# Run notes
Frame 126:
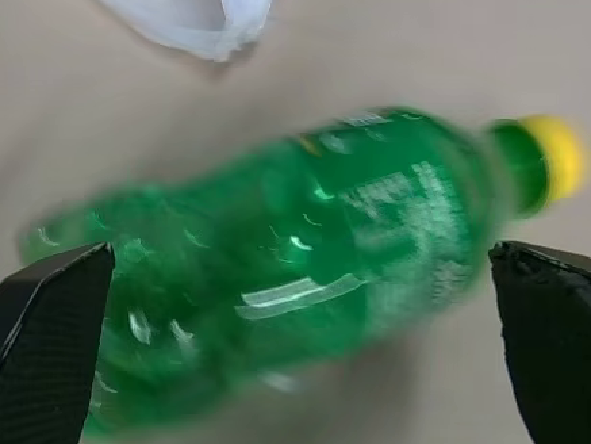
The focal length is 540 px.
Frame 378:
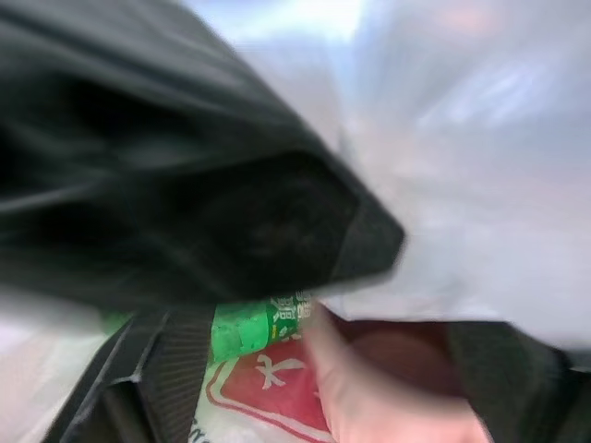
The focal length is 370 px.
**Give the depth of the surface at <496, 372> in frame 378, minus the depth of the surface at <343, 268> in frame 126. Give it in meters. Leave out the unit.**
-0.043

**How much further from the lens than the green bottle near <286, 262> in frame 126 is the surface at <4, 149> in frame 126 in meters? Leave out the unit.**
0.054

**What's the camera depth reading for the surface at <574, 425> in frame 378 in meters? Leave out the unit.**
0.060

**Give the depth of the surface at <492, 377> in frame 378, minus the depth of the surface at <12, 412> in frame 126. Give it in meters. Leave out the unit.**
0.021

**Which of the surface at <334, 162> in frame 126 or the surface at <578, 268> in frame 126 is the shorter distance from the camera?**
surface at <578, 268> in frame 126

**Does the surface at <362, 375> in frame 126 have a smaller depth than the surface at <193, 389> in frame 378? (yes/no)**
no

